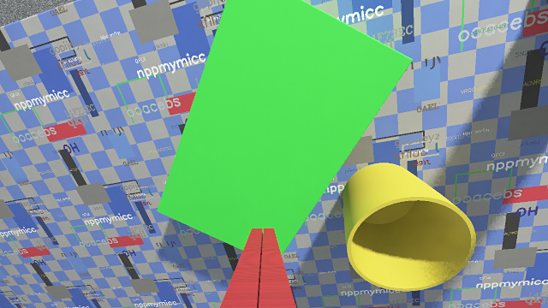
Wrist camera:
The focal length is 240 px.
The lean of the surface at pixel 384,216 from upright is 90 deg.
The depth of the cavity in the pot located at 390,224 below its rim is 8 cm.
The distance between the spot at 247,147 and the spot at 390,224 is 20 cm.
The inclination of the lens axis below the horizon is 67 deg.
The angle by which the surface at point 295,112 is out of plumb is 90 deg.
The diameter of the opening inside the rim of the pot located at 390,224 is 9 cm.
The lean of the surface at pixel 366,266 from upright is 5 deg.
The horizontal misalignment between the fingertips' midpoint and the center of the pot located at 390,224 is 12 cm.
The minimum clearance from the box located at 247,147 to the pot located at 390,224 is 3 cm.
